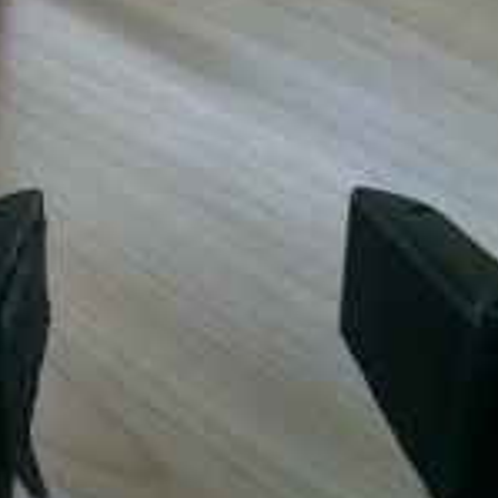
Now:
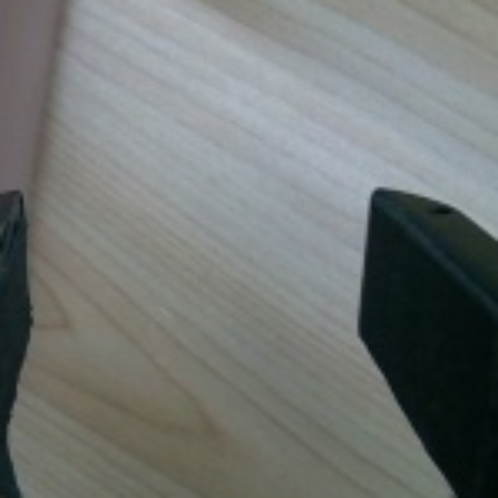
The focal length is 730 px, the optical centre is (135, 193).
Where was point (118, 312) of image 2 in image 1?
[59, 356]
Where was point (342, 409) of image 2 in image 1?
[286, 439]
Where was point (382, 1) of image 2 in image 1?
[309, 28]
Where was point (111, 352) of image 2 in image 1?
[54, 397]
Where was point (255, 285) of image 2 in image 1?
[194, 321]
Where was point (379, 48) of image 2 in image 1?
[308, 75]
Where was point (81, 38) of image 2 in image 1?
[12, 84]
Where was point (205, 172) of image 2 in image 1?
[140, 210]
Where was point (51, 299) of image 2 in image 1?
out of view
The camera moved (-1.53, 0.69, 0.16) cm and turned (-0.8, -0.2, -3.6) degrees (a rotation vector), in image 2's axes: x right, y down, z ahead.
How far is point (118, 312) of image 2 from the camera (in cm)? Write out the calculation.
In image 1: (59, 356)
Lens distortion: small
Without the rotation = (59, 356) rotated by (0.8, 0.2, 3.6) degrees = (52, 340)
Parallax in x = 52 − 118 = -66 px
Pixels from centre = 52 − 135 = -83 px
Depth = (focal length × move right − pixels from centre × move ahead) / parallax = (730 × (-1.53) − (-83) × 0.16) / (-66) = (-1116.9 − (-13.28)) / (-66) = -1103.62 / (-66) = 16.7 cm
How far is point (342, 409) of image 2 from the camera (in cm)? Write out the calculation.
In image 1: (286, 439)
Lens distortion: small
Without the rotation = (286, 439) rotated by (0.8, 0.2, 3.6) degrees = (273, 437)
Parallax in x = 273 − 342 = -69 px
Pixels from centre = 273 − 135 = 138 px
Depth = (focal length × move right − pixels from centre × move ahead) / parallax = (730 × (-1.53) − 138 × 0.16) / (-69) = (-1116.9 − 22.08) / (-69) = -1138.98 / (-69) = 16.5 cm
